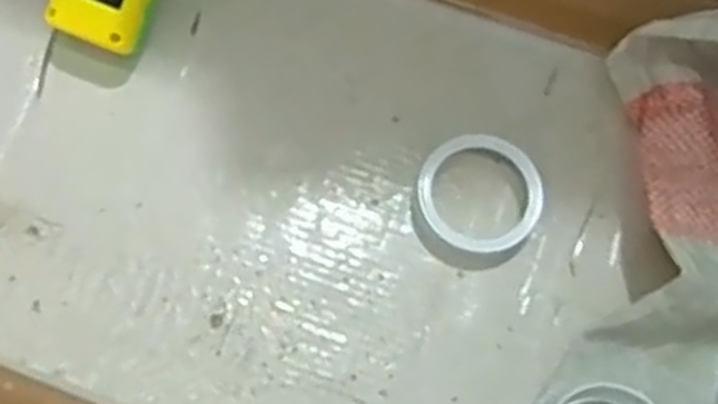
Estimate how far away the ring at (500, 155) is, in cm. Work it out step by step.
Endpoints: (412, 198), (545, 198)
Actual size: about 5.7 cm
Size in the image = 545 - 412 = 133 px
Focal length: about 920 px
Depth = focal length * actual size / size in the image = 920 * 5.7 / 133 = 39.4 cm
